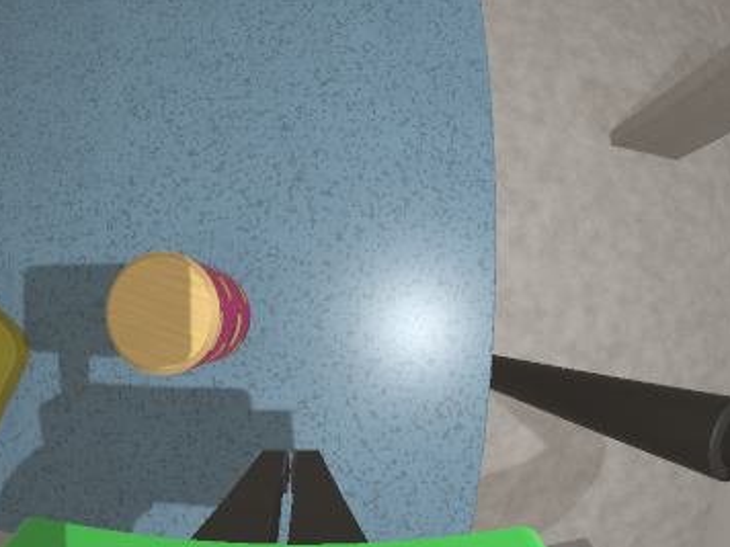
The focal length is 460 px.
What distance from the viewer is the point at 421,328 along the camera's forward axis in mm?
367

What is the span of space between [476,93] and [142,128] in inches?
11.95

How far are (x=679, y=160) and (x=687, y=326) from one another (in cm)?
58.5

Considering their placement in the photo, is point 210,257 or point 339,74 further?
point 339,74

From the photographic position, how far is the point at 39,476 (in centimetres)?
32.8

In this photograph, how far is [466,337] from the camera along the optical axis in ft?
1.211

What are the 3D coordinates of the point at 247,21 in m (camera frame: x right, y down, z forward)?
(-0.106, -0.242, 0.387)

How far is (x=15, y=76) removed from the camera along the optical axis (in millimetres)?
366

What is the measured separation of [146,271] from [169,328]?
0.037 metres

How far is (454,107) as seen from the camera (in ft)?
1.280

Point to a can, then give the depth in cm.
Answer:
(175, 314), 24.8 cm

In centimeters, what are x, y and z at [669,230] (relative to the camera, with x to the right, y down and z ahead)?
(105.0, -15.1, 136.0)

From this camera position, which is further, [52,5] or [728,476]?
[52,5]

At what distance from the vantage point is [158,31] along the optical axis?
0.381 meters

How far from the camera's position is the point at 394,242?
37.3cm

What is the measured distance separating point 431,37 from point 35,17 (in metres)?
0.438

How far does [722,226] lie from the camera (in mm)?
1385
